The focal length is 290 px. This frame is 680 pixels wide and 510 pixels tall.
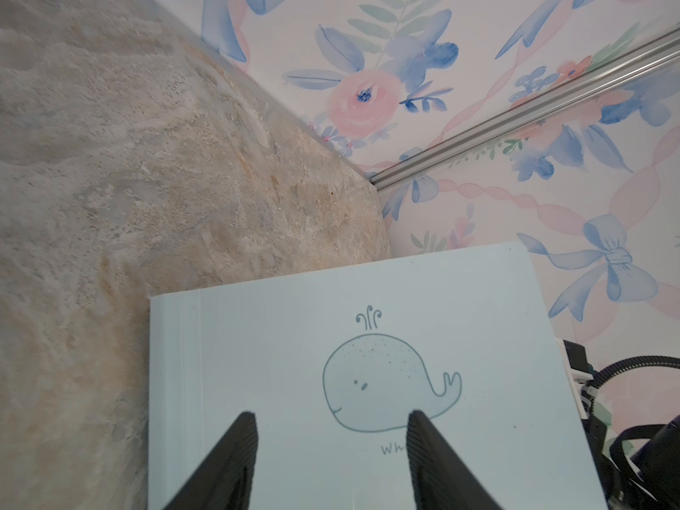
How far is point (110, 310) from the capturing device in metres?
0.157

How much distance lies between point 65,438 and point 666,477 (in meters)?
0.427

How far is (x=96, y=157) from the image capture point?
0.171 metres

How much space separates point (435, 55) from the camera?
412 millimetres

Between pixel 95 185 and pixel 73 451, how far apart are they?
0.132 meters

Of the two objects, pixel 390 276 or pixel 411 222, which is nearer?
pixel 390 276

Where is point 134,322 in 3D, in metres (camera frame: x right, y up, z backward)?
(-0.121, -0.037, -0.165)

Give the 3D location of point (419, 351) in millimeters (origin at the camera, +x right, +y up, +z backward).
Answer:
(42, -48, -151)

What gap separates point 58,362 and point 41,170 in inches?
3.71

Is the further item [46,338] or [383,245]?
[383,245]

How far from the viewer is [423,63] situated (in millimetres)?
420

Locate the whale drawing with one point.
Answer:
(386, 384)

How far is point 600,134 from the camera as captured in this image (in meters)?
0.519

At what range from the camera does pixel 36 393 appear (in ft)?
0.406

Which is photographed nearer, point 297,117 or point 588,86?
point 297,117

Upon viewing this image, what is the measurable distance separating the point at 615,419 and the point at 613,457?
30.2cm

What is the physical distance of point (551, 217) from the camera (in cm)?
55.0

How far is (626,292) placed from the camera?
484 mm
